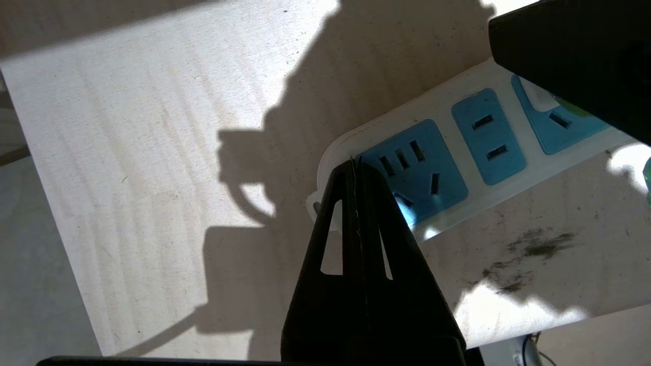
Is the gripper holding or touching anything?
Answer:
The black gripper's tip is at the edge of the power strip and may be touching it, but nothing is clearly held in it.
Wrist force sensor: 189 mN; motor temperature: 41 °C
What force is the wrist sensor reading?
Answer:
The wrist force sensor reads 189 mN.
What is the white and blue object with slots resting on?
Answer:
A pale, wood-like surface
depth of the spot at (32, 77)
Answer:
The camera is 15.3 centimetres from the spot at (32, 77).
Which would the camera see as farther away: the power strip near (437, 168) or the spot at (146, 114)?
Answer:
The spot at (146, 114) is deeper.
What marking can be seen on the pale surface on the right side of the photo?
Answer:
There is a dark, smudged stain on the surface.
